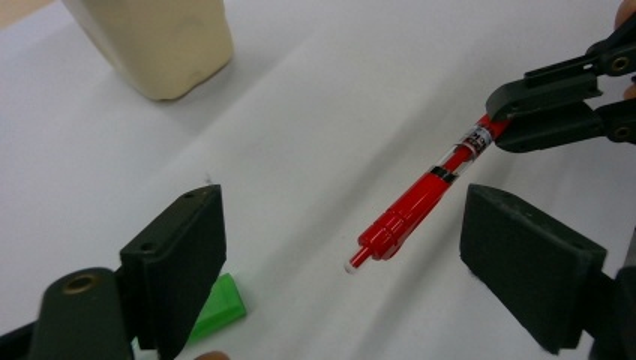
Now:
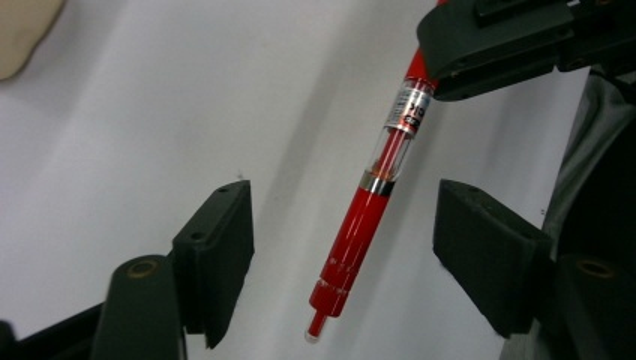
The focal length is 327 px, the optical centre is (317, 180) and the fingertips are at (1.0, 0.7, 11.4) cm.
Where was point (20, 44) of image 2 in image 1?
[191, 80]
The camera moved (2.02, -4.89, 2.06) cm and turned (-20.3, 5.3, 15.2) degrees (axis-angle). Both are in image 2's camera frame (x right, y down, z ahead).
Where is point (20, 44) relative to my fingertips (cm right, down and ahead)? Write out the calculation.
In image 1: (191, 80)
Lens distortion: small
Corrected for the turn = (191, 80) rotated by (20.3, -5.3, -15.2) degrees = (83, -23)
Disparity in y = -23 - 44 = -67 px
Pixels from centre = -23 - 180 = -203 px
Depth = (focal length · move down - pixels from centre · move ahead) / disparity = (327 · (-4.89) - (-203) · 2.06) / (-67) = (-1599.03 - (-418.18)) / (-67) = -1180.85 / (-67) = 17.6 cm
Right of the camera ≈ -16.2 cm
Down from the camera ≈ -7.4 cm
Offset = (right, down, depth) - fingertips = (-16.2, -7.4, 17.6) - (1.0, 0.7, 11.4) = (-17.2, -8.1, 6.2) cm
Between the fingers? no
